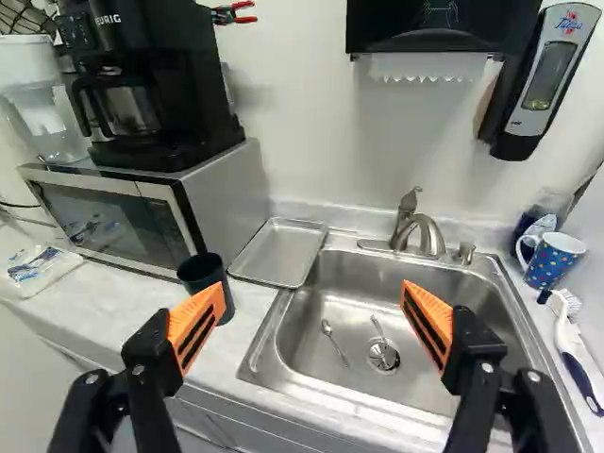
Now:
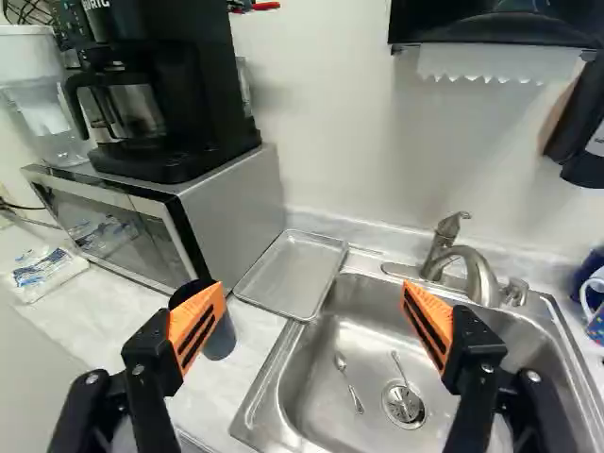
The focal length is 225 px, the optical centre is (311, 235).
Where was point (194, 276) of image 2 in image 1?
[195, 253]
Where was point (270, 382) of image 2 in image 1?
[268, 337]
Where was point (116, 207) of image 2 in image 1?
[120, 194]
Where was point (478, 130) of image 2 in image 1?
[426, 121]
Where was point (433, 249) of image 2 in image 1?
[398, 223]
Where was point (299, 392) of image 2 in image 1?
[293, 351]
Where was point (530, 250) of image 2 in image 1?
[476, 219]
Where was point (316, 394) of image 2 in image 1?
[308, 355]
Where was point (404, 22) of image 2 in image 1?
[357, 35]
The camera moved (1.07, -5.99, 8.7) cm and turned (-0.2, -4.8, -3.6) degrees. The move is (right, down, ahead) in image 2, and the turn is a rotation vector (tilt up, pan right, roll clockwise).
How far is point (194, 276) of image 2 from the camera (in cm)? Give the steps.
Same point in image 1: (195, 253)
Lens distortion: small
With the camera's turn undone = (195, 253) rotated by (0.2, 4.8, 3.6) degrees = (217, 245)
Shift in y = 245 - 276 = -31 px
Pixels from centre = 245 - 235 = 10 px
Depth = (focal length * move down - pixels from centre * move ahead) / shift = (225 * (-5.99) - 10 * 8.7) / (-31) = (-1347.75 - 87) / (-31) = -1434.75 / (-31) = 46.3 cm
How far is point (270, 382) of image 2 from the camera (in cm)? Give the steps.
Same point in image 1: (268, 337)
Lens distortion: small
With the camera's turn undone = (268, 337) rotated by (0.2, 4.8, 3.6) degrees = (281, 332)
Shift in y = 332 - 382 = -50 px
Pixels from centre = 332 - 235 = 97 px
Depth = (focal length * move down - pixels from centre * move ahead) / shift = (225 * (-5.99) - 97 * 8.7) / (-50) = (-1347.75 - 843.9) / (-50) = -2191.65 / (-50) = 43.8 cm
